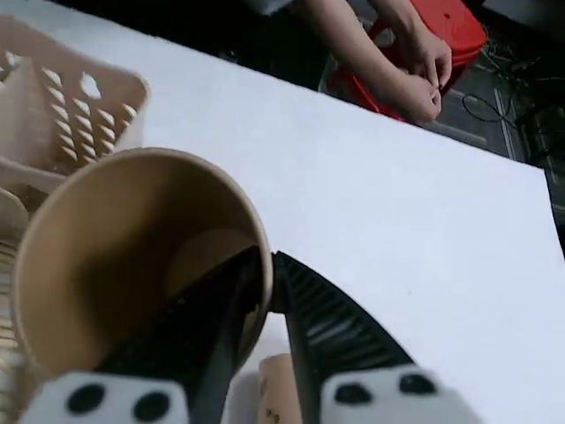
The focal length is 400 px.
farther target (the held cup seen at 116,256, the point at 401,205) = point at 401,205
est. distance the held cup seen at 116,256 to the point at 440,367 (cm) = 33.6
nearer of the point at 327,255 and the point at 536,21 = point at 327,255
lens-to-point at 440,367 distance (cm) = 38.3
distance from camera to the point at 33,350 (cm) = 12.5
